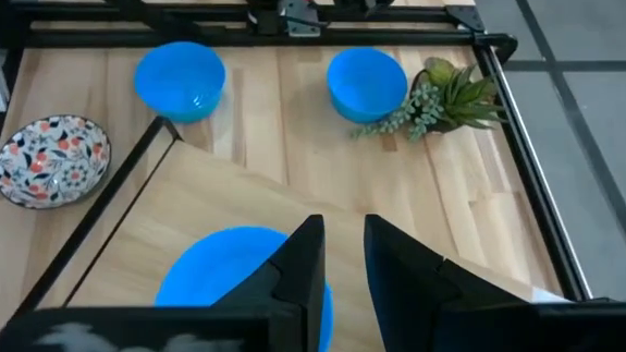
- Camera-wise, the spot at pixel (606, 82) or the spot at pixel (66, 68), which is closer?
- the spot at pixel (66, 68)
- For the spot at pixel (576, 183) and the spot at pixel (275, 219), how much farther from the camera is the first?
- 126.2cm
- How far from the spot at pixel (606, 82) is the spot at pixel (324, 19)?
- 202.0cm
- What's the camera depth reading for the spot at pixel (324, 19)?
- 59.2cm
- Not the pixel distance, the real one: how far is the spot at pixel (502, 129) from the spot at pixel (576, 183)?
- 135.7cm
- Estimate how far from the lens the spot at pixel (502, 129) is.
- 56.3cm
